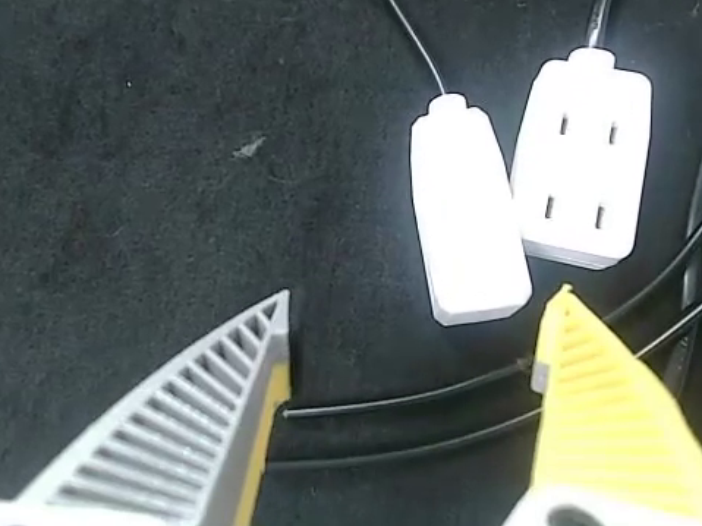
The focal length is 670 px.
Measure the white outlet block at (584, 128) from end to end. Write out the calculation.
Physical size ≈ 5.6 cm
Edge pixels: (565, 261), (596, 48)
Size in the image = sqrt((596 - 565)^2 + (261 - 48)^2) = 215 px
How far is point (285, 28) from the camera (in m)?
0.19
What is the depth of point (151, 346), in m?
0.17
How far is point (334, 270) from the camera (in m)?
0.17
